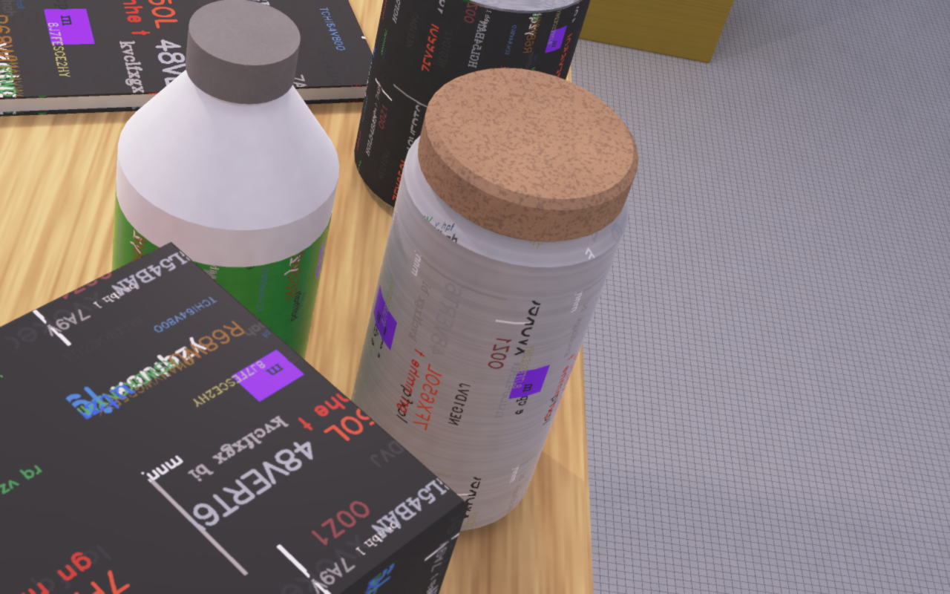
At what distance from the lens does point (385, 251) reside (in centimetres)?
42.1

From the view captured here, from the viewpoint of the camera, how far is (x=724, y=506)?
1.741m

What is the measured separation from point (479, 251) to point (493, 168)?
0.073ft

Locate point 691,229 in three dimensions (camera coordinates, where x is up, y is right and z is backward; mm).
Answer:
(97, 312, -2100)

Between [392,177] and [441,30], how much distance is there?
0.073 m

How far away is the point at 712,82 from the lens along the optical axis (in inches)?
93.83

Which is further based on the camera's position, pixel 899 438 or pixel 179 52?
pixel 899 438

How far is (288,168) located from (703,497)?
140.4 centimetres

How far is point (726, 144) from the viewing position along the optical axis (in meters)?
2.268

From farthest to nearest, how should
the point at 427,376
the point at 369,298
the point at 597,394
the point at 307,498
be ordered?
1. the point at 597,394
2. the point at 369,298
3. the point at 427,376
4. the point at 307,498

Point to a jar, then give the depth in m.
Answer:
(493, 276), 0.385 m

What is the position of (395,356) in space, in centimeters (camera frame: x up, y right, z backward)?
(-1.7, -2.3, -42.2)

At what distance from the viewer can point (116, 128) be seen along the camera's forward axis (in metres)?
0.575

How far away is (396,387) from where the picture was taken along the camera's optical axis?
42.8 cm

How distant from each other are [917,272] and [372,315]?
183.7cm

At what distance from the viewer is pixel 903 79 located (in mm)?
2514

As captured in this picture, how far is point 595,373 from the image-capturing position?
185.3 centimetres

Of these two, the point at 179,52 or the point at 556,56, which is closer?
the point at 556,56
